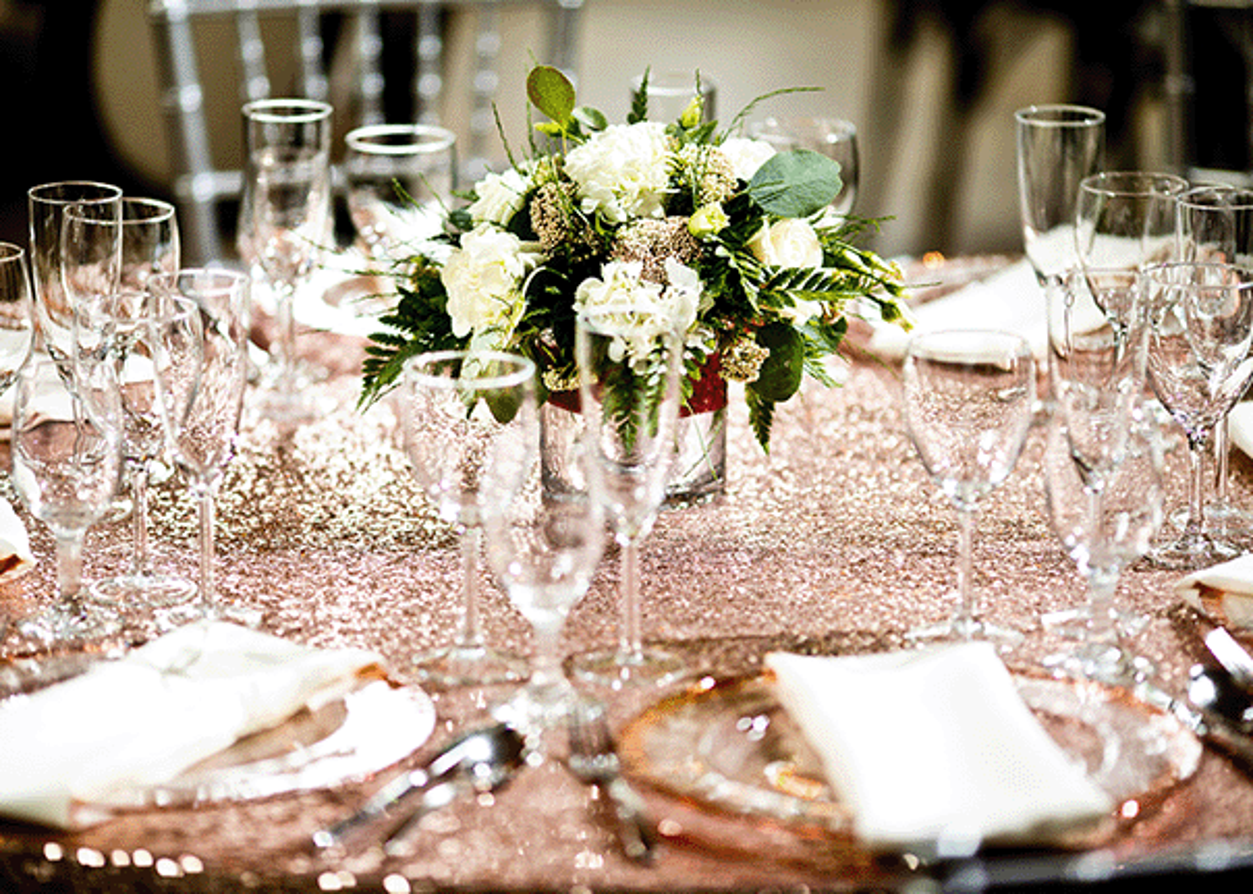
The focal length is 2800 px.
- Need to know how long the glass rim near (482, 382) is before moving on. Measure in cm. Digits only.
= 7
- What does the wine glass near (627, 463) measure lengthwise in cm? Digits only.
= 22
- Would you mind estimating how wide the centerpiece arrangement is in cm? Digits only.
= 33
